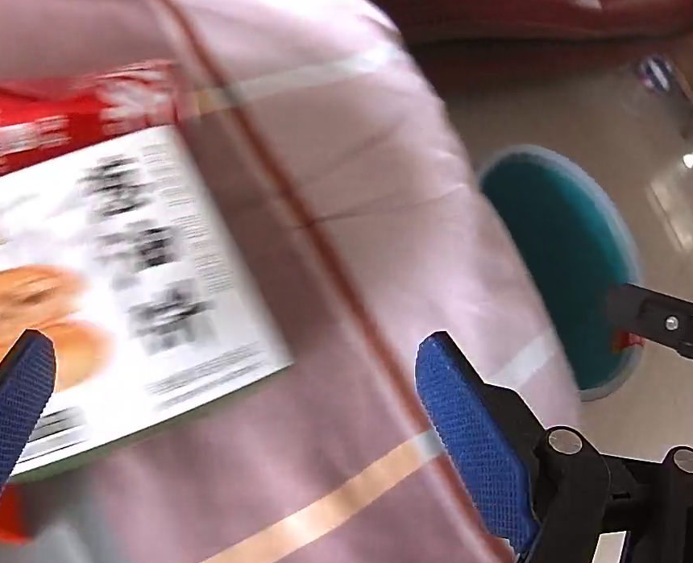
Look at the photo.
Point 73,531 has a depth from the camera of sixteen centimetres.
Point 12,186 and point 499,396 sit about fifteen centimetres from each other.
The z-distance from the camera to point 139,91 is seventeen centimetres.
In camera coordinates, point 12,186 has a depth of thirteen centimetres.
